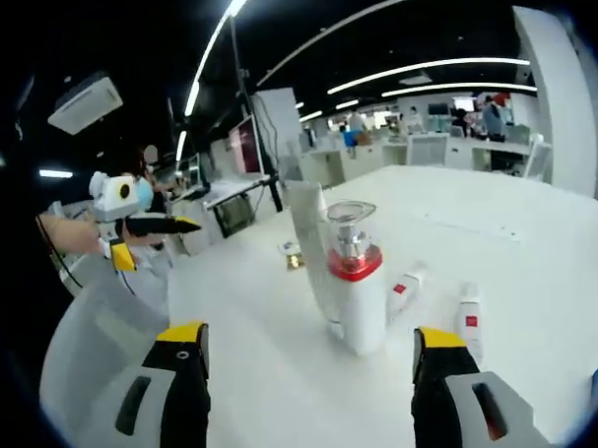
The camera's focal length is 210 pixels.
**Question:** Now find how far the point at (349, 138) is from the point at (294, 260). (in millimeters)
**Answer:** about 2975 mm

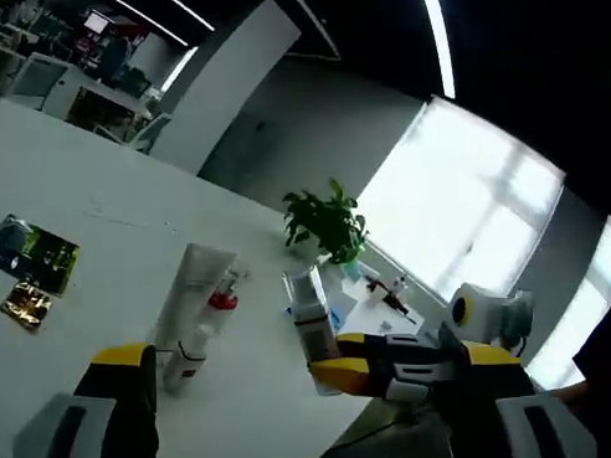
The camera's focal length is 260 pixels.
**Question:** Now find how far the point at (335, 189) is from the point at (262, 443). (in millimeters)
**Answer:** about 1046 mm

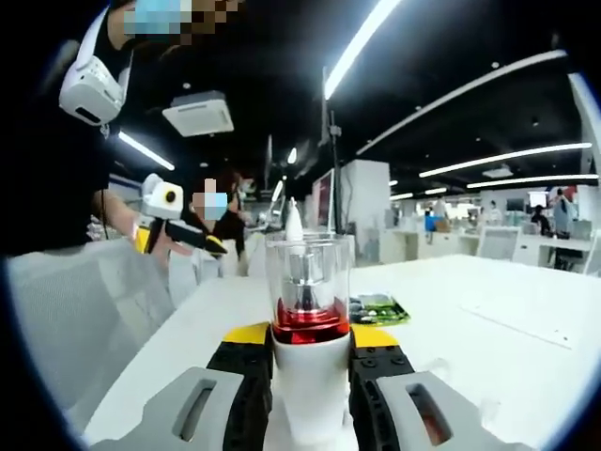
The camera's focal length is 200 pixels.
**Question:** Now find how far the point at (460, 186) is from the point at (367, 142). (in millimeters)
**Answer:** about 3368 mm

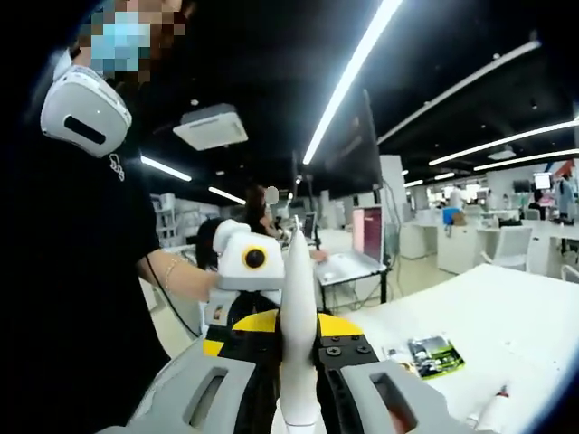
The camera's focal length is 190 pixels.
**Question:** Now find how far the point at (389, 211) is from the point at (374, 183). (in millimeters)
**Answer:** about 3917 mm

